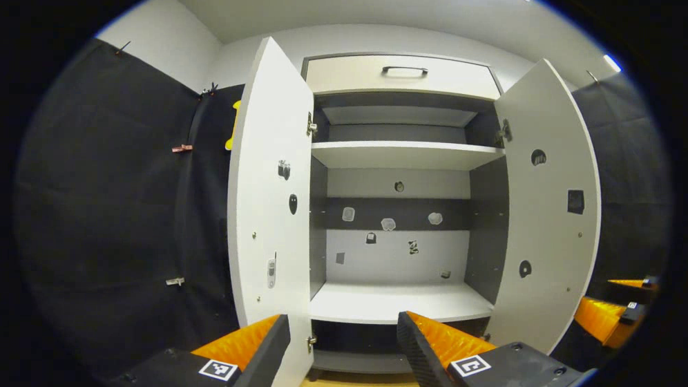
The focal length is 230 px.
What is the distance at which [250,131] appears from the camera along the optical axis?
0.25 metres

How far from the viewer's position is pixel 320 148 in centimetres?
50.3

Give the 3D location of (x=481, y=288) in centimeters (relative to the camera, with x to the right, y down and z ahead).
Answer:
(41.4, 31.0, 51.0)

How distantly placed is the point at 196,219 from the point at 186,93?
0.76m

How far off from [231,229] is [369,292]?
0.53 m

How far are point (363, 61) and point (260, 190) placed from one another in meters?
0.48

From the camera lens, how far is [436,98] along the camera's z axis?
1.583ft

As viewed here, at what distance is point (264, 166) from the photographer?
28.8 centimetres

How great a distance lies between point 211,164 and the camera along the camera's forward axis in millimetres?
840

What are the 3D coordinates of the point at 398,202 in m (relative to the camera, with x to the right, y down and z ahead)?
(0.183, 0.031, 0.719)

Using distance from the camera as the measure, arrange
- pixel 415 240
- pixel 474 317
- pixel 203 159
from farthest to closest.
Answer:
pixel 203 159 > pixel 415 240 > pixel 474 317

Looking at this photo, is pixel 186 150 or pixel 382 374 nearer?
pixel 382 374

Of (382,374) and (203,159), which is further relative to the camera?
(203,159)

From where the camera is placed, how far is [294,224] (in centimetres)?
39.4

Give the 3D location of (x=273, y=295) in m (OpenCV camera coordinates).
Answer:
(-0.108, 0.176, 0.294)

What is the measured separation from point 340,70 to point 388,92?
0.480 ft

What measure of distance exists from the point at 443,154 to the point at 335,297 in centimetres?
53.9

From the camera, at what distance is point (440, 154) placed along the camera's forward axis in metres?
0.51

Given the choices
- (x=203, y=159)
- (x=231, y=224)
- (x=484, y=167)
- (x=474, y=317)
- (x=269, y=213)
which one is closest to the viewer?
(x=231, y=224)

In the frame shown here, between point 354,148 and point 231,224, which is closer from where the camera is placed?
point 231,224

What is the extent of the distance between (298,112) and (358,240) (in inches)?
19.73

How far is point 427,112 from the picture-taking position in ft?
1.90

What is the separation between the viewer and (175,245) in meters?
0.76
